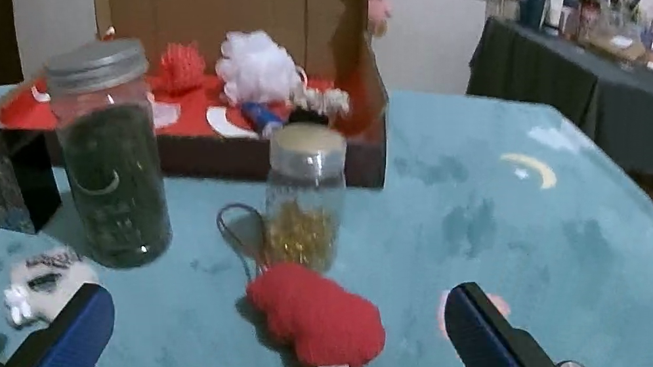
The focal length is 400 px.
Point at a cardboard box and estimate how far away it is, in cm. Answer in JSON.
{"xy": [318, 19], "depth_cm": 47.9}
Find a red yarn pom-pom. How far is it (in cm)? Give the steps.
Pixel: (180, 64)
Endpoints: (181, 44), (181, 92)
Size in pixels = 92 - 44 = 48 px
True size ~ 5.6 cm
Depth = focal length * true size / size in pixels = 400 * 5.6 / 48 = 46.7 cm
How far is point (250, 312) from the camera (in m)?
0.201
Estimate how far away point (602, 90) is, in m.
0.573
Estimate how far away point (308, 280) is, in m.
0.186
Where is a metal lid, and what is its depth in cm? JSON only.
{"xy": [100, 64], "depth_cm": 17.0}
